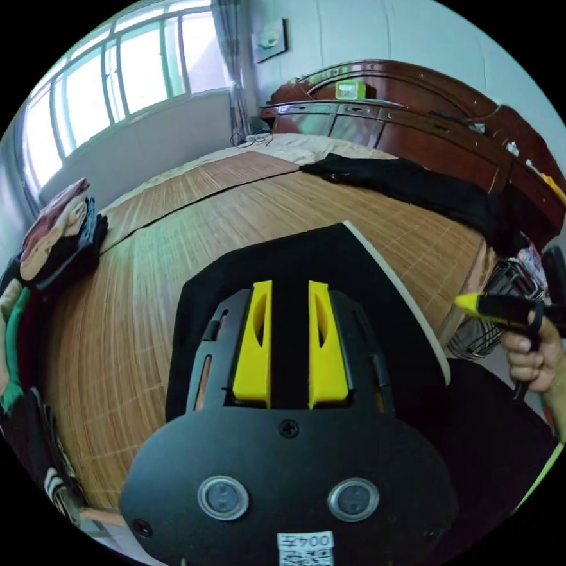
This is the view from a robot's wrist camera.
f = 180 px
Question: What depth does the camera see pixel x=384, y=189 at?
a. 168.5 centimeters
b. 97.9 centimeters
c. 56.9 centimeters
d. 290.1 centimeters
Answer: c. 56.9 centimeters

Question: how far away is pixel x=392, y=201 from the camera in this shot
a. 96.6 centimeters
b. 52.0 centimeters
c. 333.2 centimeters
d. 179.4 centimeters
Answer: b. 52.0 centimeters

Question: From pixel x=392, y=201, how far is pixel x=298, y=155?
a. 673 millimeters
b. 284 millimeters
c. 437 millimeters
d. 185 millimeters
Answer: a. 673 millimeters

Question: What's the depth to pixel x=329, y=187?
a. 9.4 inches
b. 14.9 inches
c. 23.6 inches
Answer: c. 23.6 inches

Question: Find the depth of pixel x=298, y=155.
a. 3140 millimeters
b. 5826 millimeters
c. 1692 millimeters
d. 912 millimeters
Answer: d. 912 millimeters

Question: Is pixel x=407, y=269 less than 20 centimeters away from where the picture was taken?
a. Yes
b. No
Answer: b. No

